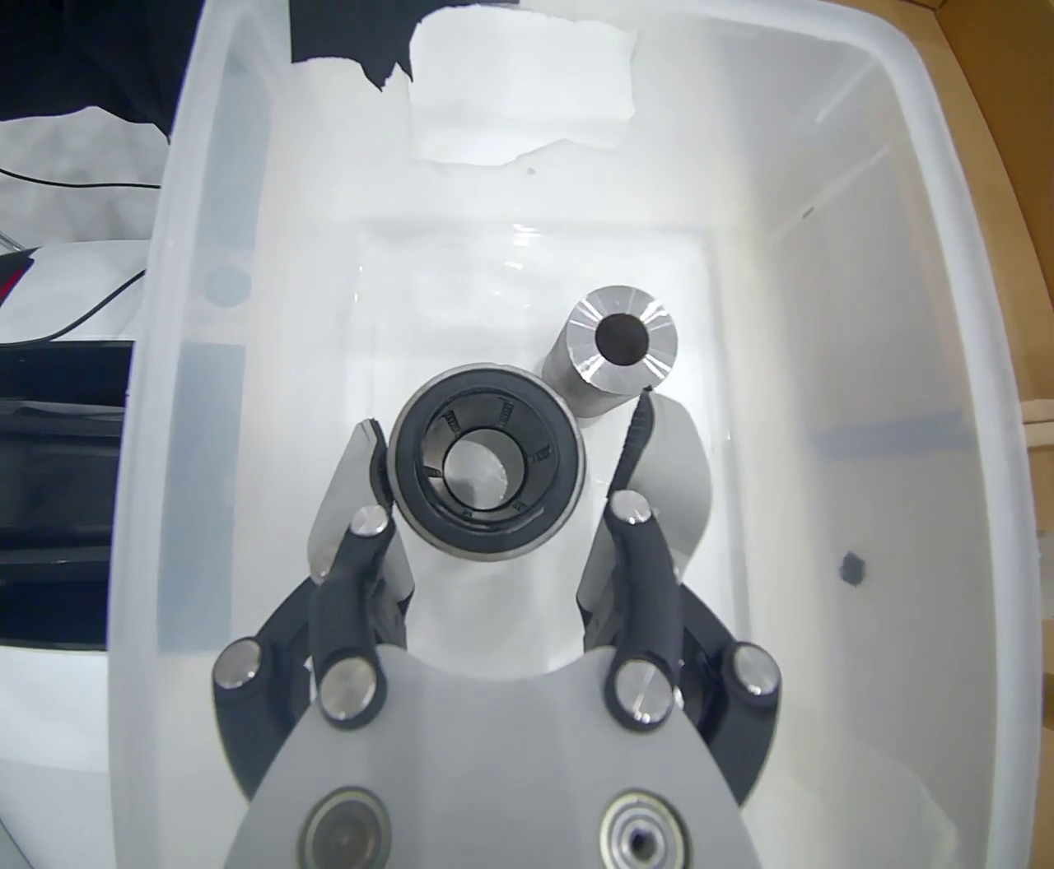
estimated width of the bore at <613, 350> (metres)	0.018
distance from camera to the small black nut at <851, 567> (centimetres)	11.7
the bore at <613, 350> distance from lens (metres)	0.131
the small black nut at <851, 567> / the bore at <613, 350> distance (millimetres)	103
